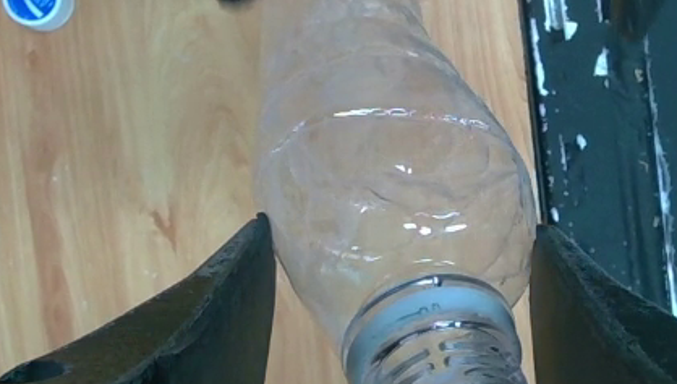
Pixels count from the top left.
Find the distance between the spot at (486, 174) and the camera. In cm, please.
13.6 cm
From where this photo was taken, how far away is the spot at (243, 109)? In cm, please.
38.0 cm
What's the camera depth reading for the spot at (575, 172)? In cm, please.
37.8 cm
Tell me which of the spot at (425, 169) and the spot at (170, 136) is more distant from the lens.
The spot at (170, 136)
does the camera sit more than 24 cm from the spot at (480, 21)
Yep
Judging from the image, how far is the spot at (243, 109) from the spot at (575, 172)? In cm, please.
18.5 cm
